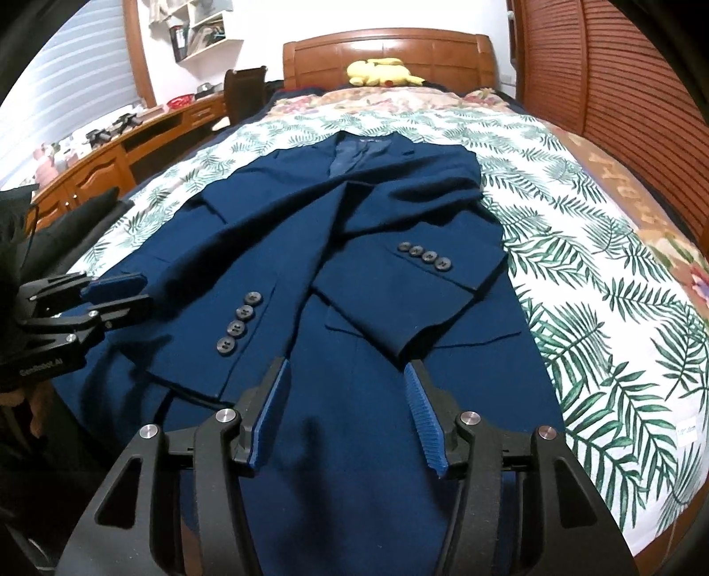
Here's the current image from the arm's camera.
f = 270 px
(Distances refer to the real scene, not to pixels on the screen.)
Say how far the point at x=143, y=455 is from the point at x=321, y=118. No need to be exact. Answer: 111 centimeters
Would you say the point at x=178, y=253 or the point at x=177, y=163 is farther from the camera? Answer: the point at x=177, y=163
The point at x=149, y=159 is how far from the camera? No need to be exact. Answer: 109 centimeters
